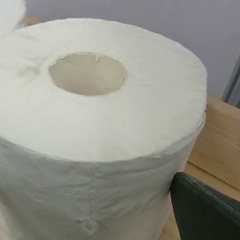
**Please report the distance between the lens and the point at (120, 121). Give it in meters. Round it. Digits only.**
0.12

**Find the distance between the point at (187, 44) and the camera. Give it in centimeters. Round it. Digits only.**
47

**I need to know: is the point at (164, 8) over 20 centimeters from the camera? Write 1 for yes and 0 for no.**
1

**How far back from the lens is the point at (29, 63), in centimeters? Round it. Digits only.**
14

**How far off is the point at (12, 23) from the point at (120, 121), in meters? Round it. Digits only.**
0.10

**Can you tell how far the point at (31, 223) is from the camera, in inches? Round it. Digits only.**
5

